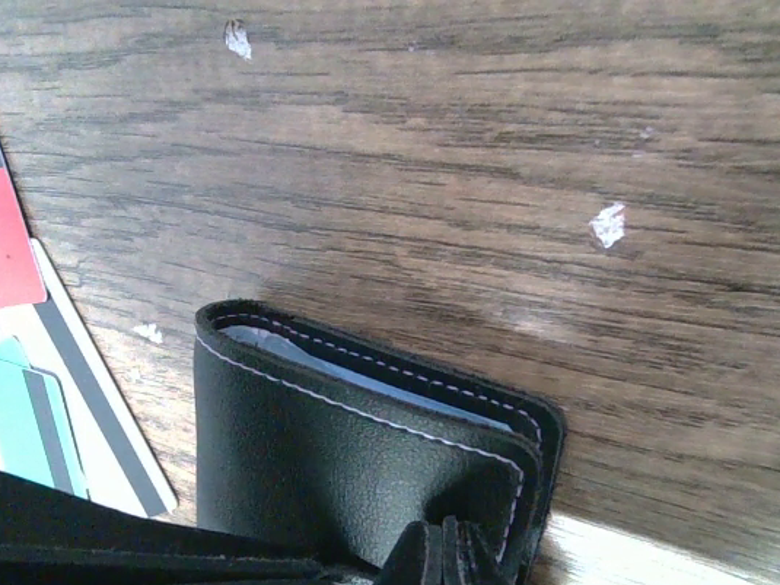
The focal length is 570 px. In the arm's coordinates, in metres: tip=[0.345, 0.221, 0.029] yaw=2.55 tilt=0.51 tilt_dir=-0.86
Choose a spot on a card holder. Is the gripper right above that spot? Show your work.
Card holder: pixel (337, 438)
Going straight down, the gripper lands at: (483, 507)
Gap right in the image ≈ -0.019 m
Gap up in the image ≈ 0.017 m
Image right, in the arm's axes = (cos(yaw), sin(yaw)) = (cos(2.55), sin(2.55)) = (-0.830, 0.558)
Image up, in the arm's axes = (-sin(yaw), cos(yaw)) = (-0.558, -0.830)
Move = gap right × image right + gap up × image up = -0.019 × (-0.830, 0.558) + 0.017 × (-0.558, -0.830) = (0.006, -0.025) m
New position = tip + move = (0.345, 0.221) + (0.006, -0.025) = (0.351, 0.196) m
Length of the move = √(0.006² + (-0.025)²) = 0.026 m
Lined up (within 0.02 m)? 0.026 ≥ 0.02, so no
